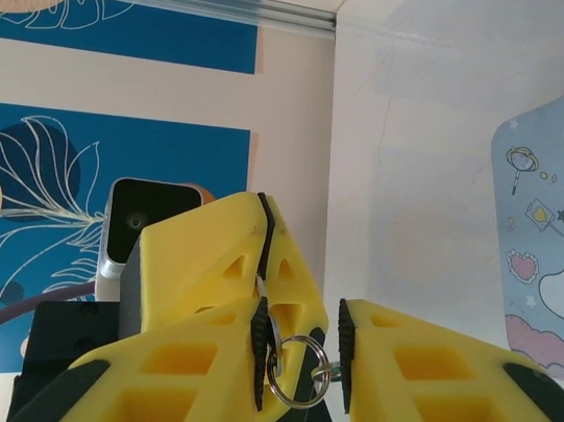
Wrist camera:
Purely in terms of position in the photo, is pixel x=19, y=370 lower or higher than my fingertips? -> lower
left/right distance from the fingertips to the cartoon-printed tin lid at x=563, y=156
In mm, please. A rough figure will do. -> right 122
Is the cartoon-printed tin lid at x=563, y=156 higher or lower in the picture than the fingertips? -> higher
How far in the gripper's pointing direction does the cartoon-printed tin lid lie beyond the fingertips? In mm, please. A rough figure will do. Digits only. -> 105
